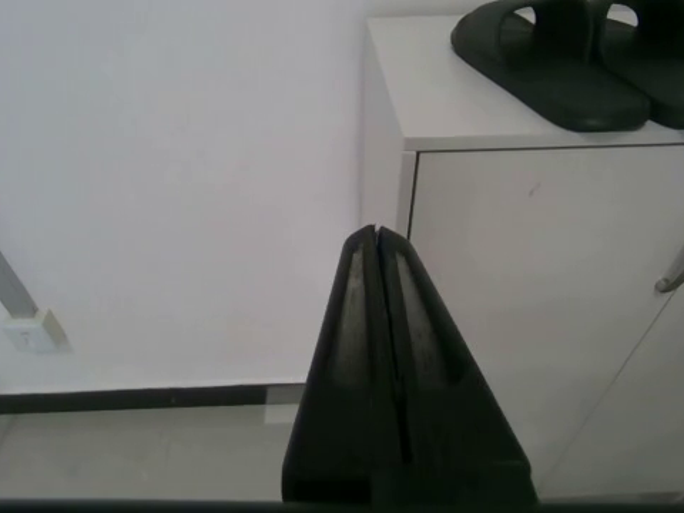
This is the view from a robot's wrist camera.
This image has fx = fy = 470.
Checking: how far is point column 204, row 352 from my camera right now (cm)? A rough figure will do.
86cm
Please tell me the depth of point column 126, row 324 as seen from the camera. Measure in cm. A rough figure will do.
80cm
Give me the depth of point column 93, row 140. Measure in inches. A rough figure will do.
23in
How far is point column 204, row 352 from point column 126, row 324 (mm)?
146mm
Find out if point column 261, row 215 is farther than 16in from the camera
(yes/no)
yes
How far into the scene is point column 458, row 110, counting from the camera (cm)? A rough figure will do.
31cm
